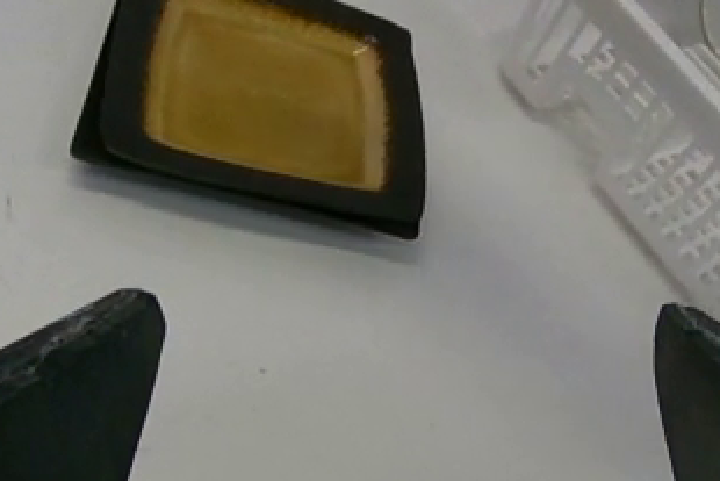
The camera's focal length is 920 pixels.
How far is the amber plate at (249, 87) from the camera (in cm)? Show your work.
Physical size ≈ 20.3 cm
Opposite edges: (102, 49), (421, 126)
Size in pixels = √((421 − 102)² + (126 − 49)²) = 328 px
Distance = focal length × physical size / size in pixels = 920 × 20.3 / 328 = 56.9 cm
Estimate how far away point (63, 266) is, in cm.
47.3
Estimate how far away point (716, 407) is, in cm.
11.9
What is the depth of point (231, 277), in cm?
51.3
